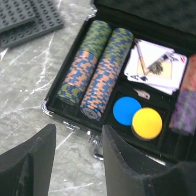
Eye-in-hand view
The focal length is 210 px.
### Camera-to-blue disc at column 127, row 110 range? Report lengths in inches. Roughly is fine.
roughly 14 inches

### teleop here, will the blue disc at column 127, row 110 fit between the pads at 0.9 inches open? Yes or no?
no

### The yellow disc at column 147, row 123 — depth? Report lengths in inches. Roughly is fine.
roughly 13 inches

